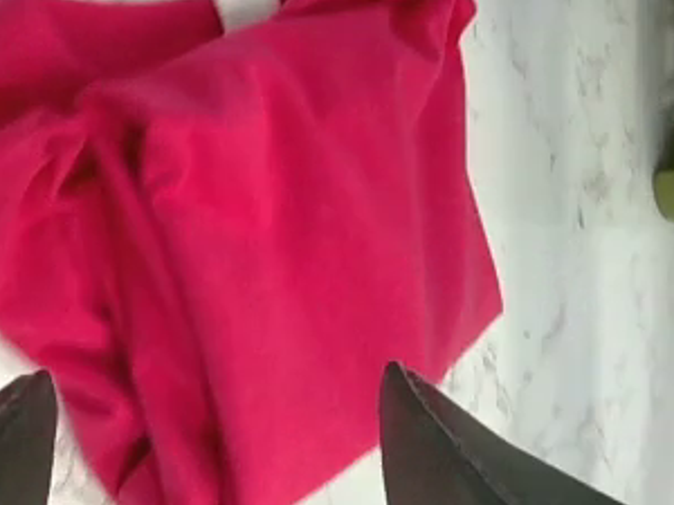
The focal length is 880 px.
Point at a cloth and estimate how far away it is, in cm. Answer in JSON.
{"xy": [212, 221], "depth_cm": 26.2}
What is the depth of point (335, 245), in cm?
29.3
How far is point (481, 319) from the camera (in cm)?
39.8
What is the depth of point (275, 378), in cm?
28.5
